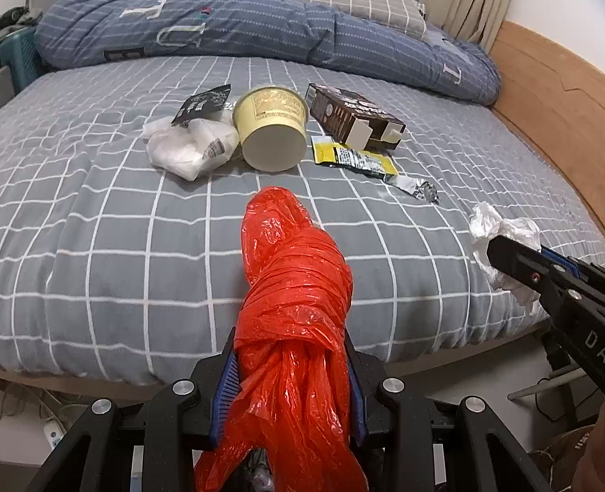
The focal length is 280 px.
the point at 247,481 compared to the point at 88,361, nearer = point at 88,361
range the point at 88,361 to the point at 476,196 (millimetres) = 528
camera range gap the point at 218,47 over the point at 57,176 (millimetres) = 449
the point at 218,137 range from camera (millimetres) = 248
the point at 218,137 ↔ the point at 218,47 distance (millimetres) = 675
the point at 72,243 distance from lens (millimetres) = 169
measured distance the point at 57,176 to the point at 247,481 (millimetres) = 646
